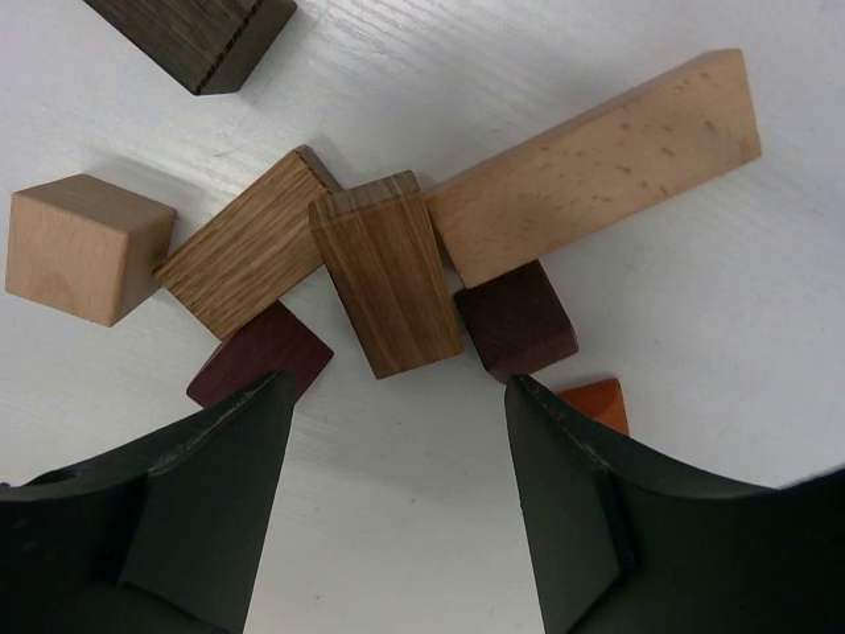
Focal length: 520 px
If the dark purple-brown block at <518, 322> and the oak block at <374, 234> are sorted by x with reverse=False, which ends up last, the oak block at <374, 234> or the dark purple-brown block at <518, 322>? The dark purple-brown block.
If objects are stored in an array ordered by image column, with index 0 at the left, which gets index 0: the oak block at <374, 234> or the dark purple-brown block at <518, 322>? The oak block.
